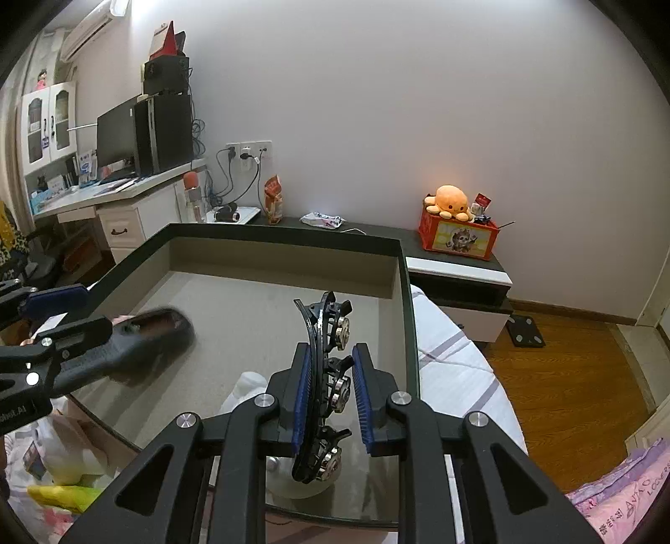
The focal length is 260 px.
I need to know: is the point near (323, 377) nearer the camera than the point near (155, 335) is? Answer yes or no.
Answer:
yes
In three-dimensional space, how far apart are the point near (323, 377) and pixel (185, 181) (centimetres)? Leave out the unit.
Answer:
110.8
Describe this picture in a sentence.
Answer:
Black gripper jaws hold a dark strip with round metallic studs over a large shallow tray in a bedroom, with a desk and low cabinets along the wall behind.
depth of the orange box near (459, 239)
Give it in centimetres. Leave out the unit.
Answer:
94.8
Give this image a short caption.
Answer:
Robot gripper at work in a bedroom
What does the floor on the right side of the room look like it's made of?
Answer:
Brown wood or wood laminate
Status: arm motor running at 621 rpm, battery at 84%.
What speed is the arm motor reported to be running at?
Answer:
621 rpm
